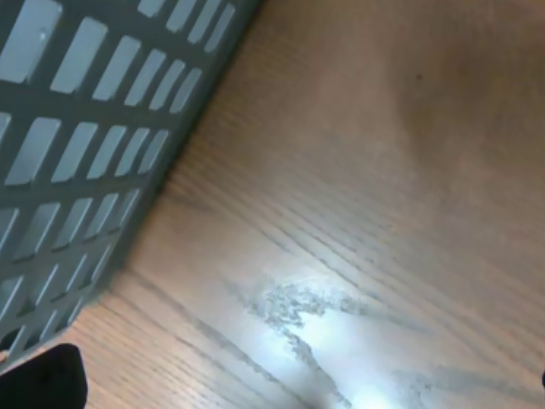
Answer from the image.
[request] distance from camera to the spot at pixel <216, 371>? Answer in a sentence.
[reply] The range from the camera to the spot at pixel <216, 371> is 308 millimetres.
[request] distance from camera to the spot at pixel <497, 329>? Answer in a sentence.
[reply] The range from the camera to the spot at pixel <497, 329> is 257 millimetres.
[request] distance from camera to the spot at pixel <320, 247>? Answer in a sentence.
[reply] The range from the camera to the spot at pixel <320, 247> is 284 millimetres.
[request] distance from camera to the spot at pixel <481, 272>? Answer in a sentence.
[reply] The range from the camera to the spot at pixel <481, 272> is 258 millimetres.
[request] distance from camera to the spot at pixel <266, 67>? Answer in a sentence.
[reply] The range from the camera to the spot at pixel <266, 67> is 287 millimetres.
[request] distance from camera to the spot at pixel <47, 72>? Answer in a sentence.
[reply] The range from the camera to the spot at pixel <47, 72> is 150 millimetres.
